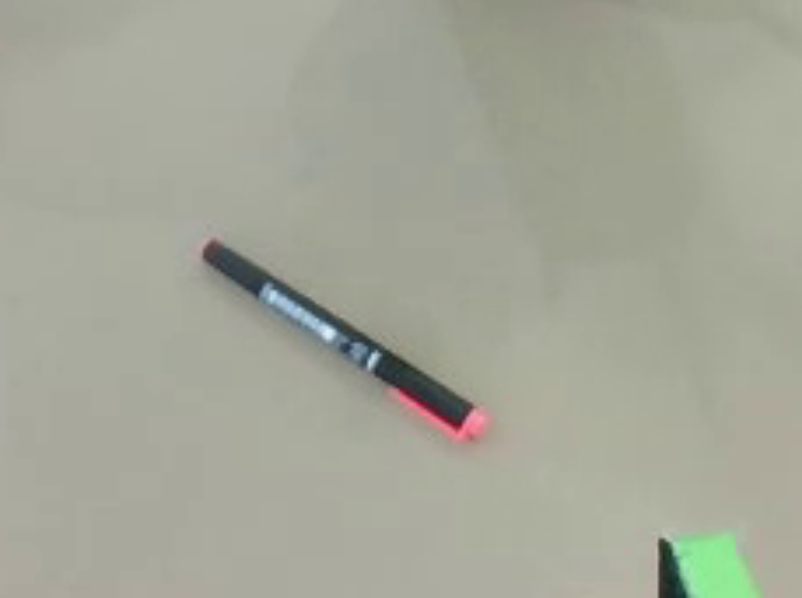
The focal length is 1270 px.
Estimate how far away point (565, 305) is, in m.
0.493
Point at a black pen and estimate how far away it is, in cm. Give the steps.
Pixel: (464, 421)
Endpoints: (204, 253), (480, 432)
Size in the image = √((480 − 204)² + (432 − 253)²) = 329 px
Physical size ≈ 13.2 cm
Distance = focal length × physical size ÷ size in the image = 1270 × 13.2 ÷ 329 = 51.0 cm
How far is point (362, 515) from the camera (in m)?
0.468
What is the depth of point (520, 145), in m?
0.525
